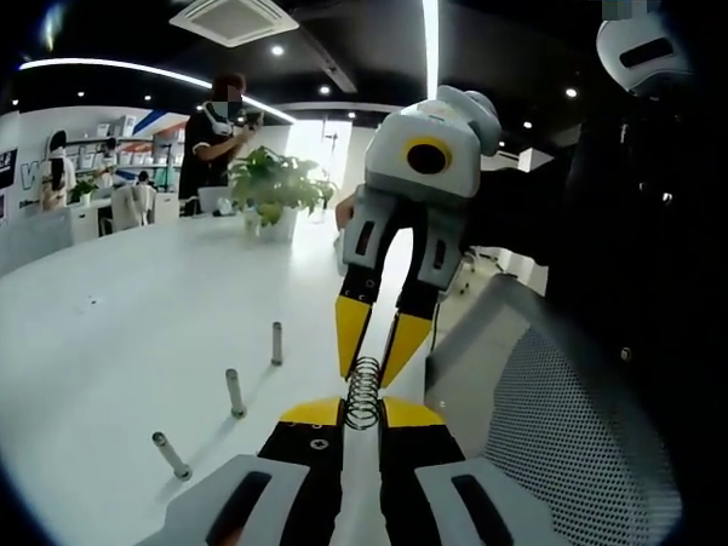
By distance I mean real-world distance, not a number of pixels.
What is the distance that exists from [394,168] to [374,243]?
50mm

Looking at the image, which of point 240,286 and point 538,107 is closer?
point 240,286

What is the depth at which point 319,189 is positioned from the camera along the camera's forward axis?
2.847ft

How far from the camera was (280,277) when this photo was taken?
0.566m

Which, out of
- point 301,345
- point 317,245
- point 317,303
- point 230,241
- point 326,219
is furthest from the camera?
point 326,219

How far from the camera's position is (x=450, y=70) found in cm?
267.7

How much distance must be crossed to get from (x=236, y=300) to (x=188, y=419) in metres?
0.272

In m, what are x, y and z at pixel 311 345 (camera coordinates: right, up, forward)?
(-0.075, -0.104, 0.352)

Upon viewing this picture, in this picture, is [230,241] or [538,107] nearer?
[230,241]

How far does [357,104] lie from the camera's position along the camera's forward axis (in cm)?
452.7

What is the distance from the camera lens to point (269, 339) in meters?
0.342

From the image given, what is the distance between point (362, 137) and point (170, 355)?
5.847 meters

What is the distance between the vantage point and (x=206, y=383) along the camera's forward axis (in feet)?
0.767

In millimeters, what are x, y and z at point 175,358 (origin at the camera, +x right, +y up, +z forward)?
(-243, -108, 250)

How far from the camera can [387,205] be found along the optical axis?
0.172 m

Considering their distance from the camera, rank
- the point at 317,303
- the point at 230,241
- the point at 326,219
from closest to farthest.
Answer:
the point at 317,303
the point at 230,241
the point at 326,219

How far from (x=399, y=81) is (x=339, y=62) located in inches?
42.75

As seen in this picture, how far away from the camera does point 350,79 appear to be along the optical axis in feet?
12.015

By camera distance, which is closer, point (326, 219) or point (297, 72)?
point (326, 219)

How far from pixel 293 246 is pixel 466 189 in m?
0.761

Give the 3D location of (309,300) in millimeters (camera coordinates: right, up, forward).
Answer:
(-105, -53, 486)

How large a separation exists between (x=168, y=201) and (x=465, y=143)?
3.442 meters

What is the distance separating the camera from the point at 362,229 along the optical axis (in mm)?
167
